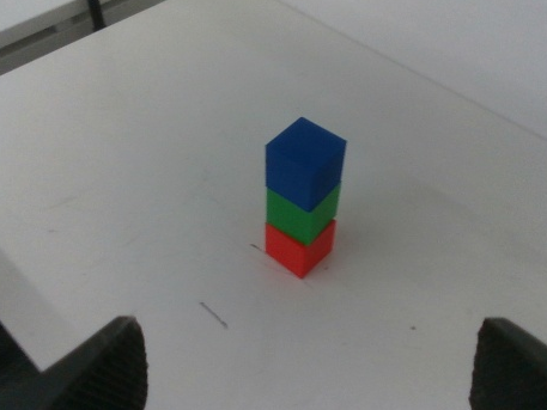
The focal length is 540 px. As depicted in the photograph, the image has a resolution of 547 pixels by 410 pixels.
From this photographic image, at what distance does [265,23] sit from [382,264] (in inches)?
18.82

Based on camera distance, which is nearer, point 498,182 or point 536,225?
point 536,225

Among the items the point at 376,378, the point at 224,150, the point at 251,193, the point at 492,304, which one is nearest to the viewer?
the point at 376,378

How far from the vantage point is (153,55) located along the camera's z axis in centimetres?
79.1

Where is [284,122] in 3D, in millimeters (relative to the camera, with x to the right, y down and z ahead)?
(14, -107, 701)

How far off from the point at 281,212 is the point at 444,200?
0.732 ft

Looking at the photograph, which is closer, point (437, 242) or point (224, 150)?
point (437, 242)

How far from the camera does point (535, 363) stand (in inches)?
3.70

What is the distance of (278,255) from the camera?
54.9cm

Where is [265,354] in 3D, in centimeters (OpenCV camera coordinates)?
(-0.8, 13.5, 48.8)

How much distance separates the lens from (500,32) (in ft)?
2.20

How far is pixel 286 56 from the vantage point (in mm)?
799

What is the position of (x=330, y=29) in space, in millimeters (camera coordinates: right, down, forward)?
(90, -275, 851)

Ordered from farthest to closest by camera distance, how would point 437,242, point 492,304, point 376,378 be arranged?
point 437,242
point 492,304
point 376,378

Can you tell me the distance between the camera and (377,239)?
0.58 meters

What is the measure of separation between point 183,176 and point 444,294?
316 millimetres

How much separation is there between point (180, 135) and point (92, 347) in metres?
0.60

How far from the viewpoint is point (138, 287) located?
532mm

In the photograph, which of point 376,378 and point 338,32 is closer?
point 376,378

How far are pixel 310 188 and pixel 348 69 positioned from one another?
38.3 cm

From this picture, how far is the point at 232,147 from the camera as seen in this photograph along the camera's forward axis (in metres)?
0.67

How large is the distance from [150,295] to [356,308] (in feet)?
0.66

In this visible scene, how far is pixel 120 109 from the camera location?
710mm
